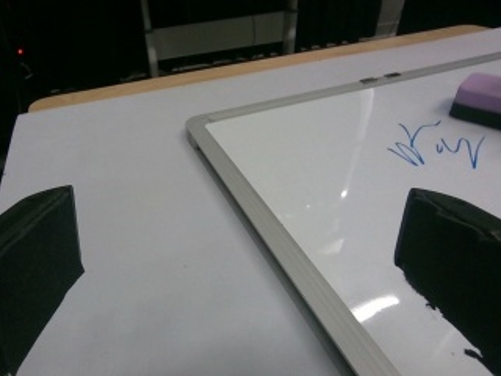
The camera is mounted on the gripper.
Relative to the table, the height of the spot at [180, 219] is zero centimetres.
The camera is sixteen centimetres above the table.
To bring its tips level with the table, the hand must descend nine centimetres.
